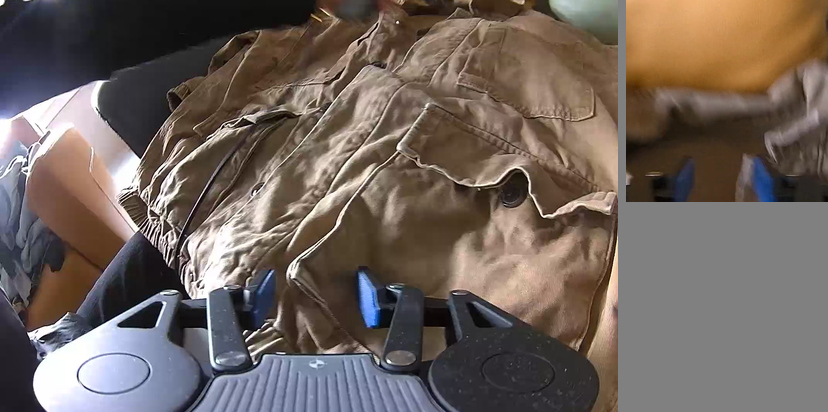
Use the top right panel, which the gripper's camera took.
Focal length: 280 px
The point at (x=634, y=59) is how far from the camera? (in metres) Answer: I'd say 0.256 metres.
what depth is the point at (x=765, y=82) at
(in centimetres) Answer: It's about 26.3 centimetres away.
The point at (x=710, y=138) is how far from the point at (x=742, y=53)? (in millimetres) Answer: Estimated: 81 millimetres.
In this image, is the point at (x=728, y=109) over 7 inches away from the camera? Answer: Yep.
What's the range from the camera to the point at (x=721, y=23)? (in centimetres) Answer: Somewhere near 23.7 centimetres.
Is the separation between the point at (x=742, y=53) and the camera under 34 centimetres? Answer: Yep.
